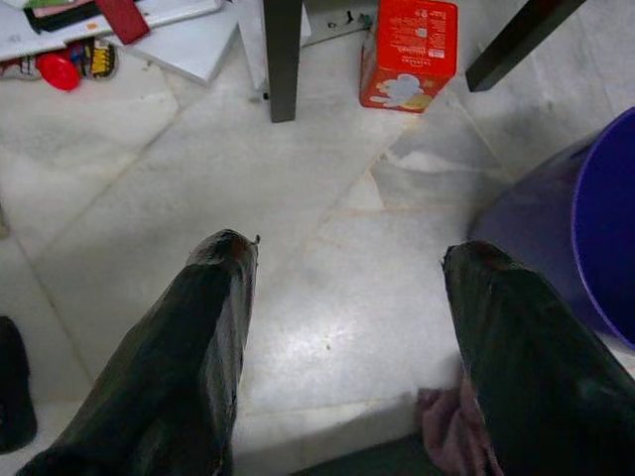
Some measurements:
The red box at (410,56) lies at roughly 21.7 in from the camera.
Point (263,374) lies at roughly 24.2 in from the camera.
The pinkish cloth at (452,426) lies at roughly 22.2 in from the camera.
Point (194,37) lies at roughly 24.3 in from the camera.
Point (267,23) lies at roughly 15.5 in from the camera.
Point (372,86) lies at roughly 23.5 in from the camera.
